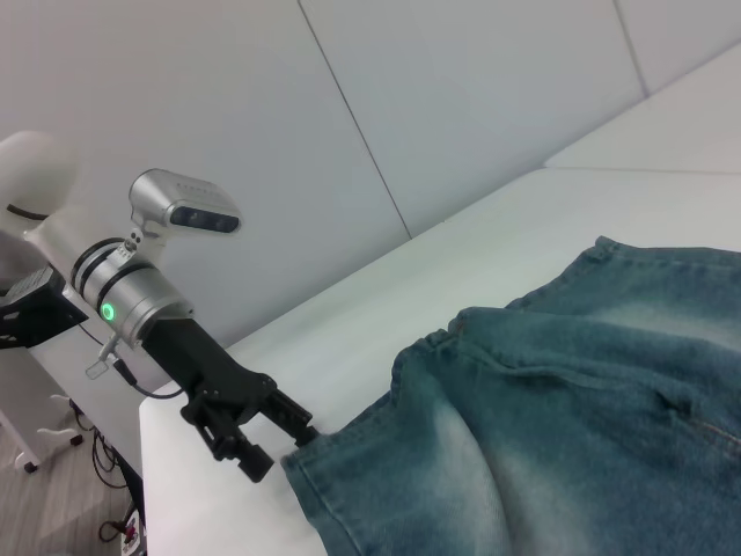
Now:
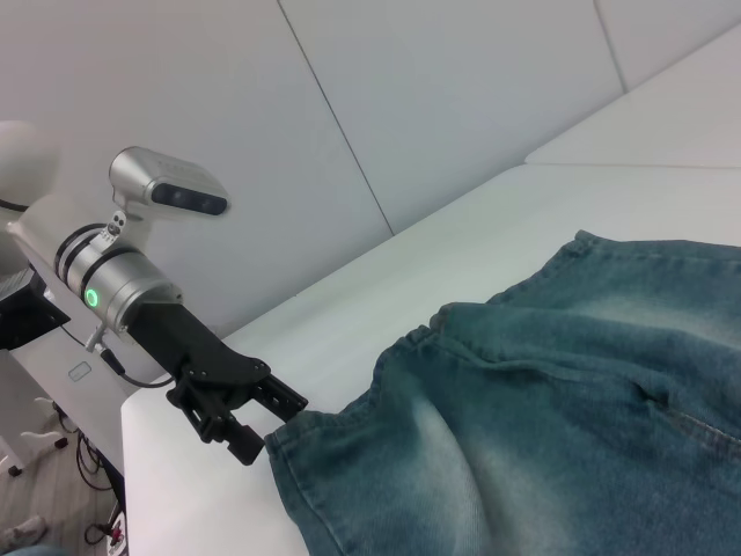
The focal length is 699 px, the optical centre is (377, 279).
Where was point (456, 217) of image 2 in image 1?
[474, 221]
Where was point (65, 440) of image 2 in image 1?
[80, 437]
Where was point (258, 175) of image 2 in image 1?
[277, 177]
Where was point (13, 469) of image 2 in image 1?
[28, 466]
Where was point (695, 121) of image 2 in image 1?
[716, 126]
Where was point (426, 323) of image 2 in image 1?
[445, 327]
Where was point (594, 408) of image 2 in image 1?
[615, 416]
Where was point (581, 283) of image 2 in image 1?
[601, 289]
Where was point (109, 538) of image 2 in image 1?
[123, 535]
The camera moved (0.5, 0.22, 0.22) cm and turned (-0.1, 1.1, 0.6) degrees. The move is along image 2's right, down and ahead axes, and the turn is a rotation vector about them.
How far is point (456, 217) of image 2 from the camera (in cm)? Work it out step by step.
Match in image 1: (474, 221)
Lens distortion: small
Corrected for the turn = (474, 221) rotated by (0.1, -1.1, -0.6) degrees = (460, 219)
Shift in x = 460 − 456 = 4 px, too small to triangulate
Depth ≈ 87.1 cm
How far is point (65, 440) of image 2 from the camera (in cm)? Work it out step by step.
Match in image 1: (80, 437)
Lens distortion: small
Corrected for the turn = (80, 437) rotated by (0.1, -1.1, -0.6) degrees = (66, 440)
Shift in x = 66 − 65 = 1 px, too small to triangulate
Depth ≈ 301.9 cm
